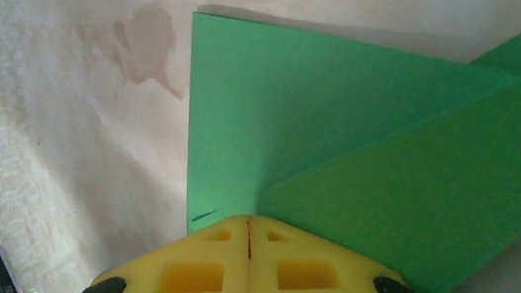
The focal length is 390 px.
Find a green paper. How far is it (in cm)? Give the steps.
Pixel: (430, 199)
Endpoints: (406, 130), (467, 275)
Size in the image = √((467 − 406)² + (275 − 130)²) = 157 px
Real size ≈ 2.4 cm
Depth = focal length × real size / size in the image = 390 × 2.4 / 157 = 6.0 cm
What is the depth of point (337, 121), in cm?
7.4
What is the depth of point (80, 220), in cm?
20.2
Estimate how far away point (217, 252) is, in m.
0.07
